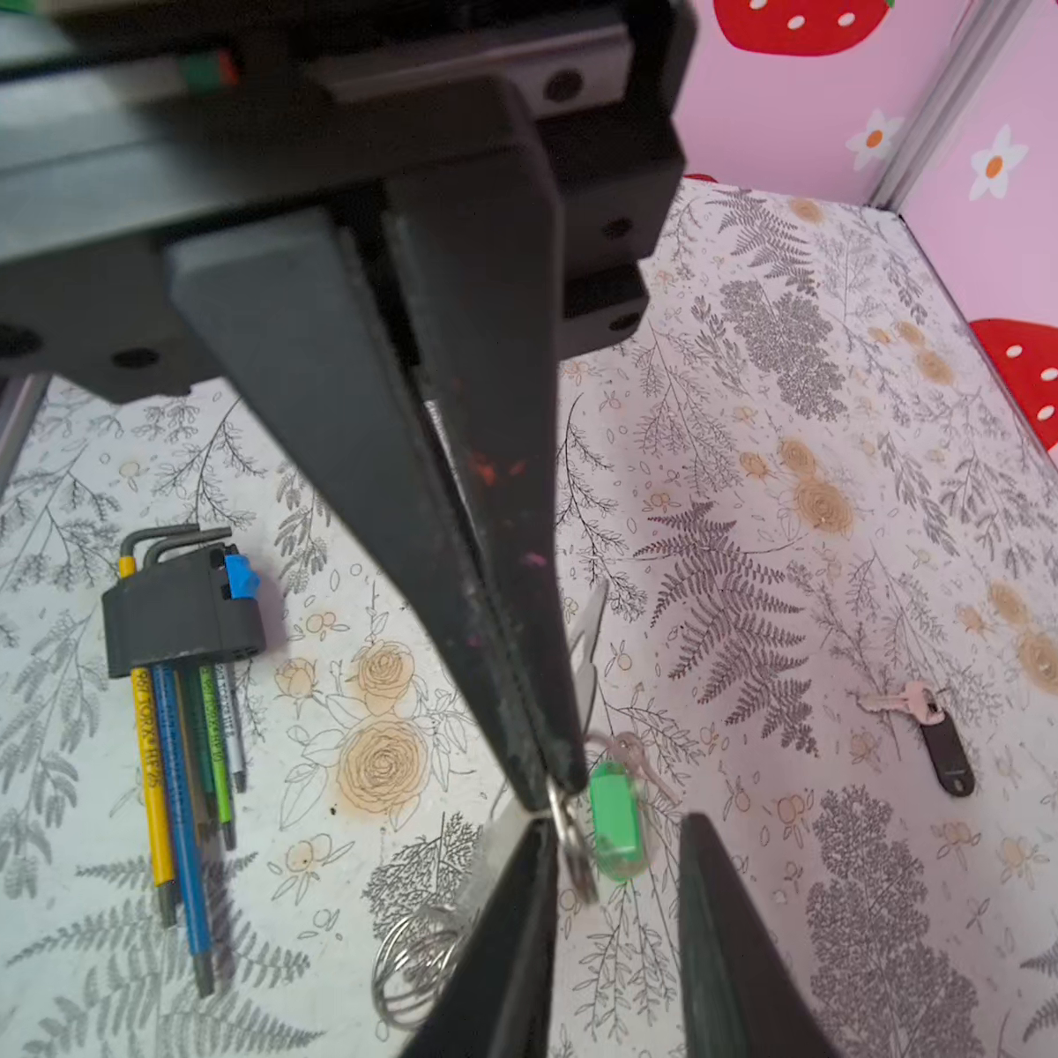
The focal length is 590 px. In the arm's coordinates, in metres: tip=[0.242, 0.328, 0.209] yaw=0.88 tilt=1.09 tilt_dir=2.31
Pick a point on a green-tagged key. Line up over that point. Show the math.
Green-tagged key: pixel (618, 828)
Spot straight below the gripper: (482, 918)
Gap right in the image ≈ 0.058 m
Gap up in the image ≈ 0.034 m
Image right, in the arm's axes = (cos(yaw), sin(yaw)) = (cos(0.88), sin(0.88)) = (0.637, 0.771)
Image up, in the arm's axes = (-sin(yaw), cos(yaw)) = (-0.771, 0.637)
Move = gap right · image right + gap up · image up = 0.058 · (0.637, 0.771) + 0.034 · (-0.771, 0.637) = (0.011, 0.066) m
Goal = tip + move = (0.242, 0.328) + (0.011, 0.066) = (0.253, 0.394) m
Distance to move = √(0.011² + 0.066²) = 0.067 m
Lined up to begin with (within 0.02 m)? 0.067 ≥ 0.02, so no
